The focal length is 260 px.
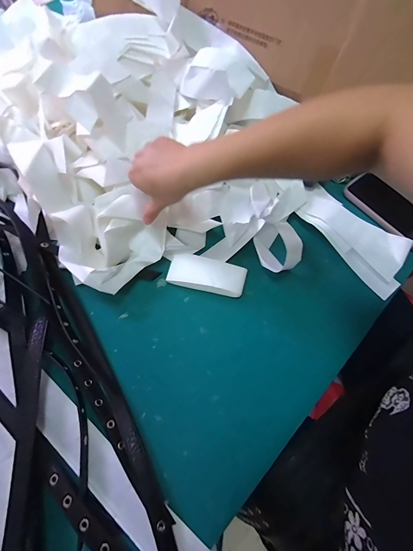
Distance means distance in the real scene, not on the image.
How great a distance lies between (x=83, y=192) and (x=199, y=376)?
338mm

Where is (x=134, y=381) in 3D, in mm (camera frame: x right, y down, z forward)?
(-98, 144, 350)

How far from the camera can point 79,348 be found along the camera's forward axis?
35.8 cm

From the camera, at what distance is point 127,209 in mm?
387

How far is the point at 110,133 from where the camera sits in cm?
40.0

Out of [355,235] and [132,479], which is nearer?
[132,479]

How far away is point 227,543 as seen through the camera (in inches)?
33.85

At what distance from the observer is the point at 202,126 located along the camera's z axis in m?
0.44

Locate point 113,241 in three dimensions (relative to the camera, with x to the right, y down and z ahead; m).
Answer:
(-0.137, -0.049, 0.377)

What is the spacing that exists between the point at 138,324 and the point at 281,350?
21.6 cm

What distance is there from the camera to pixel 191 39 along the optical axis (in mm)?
496

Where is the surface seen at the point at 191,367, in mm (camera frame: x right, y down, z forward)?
(-21, 131, 364)

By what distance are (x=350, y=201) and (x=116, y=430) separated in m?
0.53

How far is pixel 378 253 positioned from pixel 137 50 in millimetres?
549

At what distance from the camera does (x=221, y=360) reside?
375 millimetres

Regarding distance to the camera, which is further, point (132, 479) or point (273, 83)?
point (273, 83)

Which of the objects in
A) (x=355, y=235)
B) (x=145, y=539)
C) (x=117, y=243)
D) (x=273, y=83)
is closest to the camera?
(x=145, y=539)

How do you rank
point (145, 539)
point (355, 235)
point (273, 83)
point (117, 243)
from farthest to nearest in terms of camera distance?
point (273, 83), point (355, 235), point (117, 243), point (145, 539)

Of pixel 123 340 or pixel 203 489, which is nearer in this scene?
pixel 203 489

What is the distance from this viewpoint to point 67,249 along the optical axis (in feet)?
1.33

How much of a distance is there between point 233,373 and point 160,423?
11.7cm

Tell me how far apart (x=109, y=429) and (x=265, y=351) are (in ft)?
0.75

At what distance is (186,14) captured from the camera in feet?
1.55
